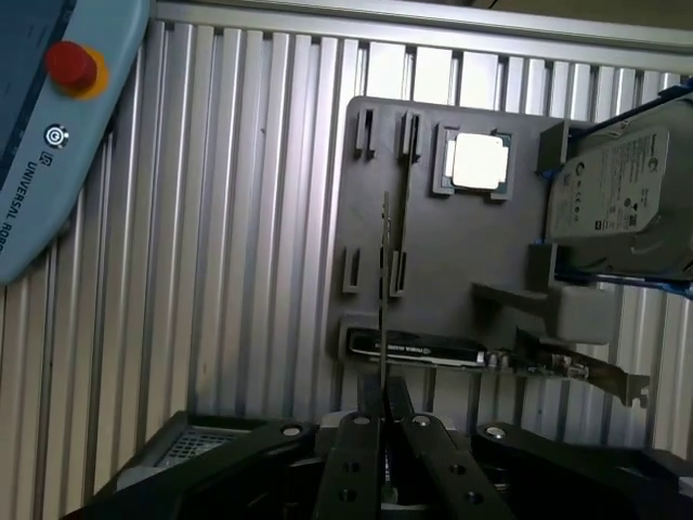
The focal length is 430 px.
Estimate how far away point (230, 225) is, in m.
0.35
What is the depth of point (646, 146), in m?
0.24
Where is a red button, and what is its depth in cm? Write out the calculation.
Position in the image: (70, 65)
Edge pixels: (55, 82), (86, 52)
Size in the image = √((86 − 55)² + (82 − 52)²) = 43 px
Real size ≈ 2.9 cm
Distance = focal length × real size / size in the image = 430 × 2.9 / 43 = 29.0 cm
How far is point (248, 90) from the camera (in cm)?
35.0
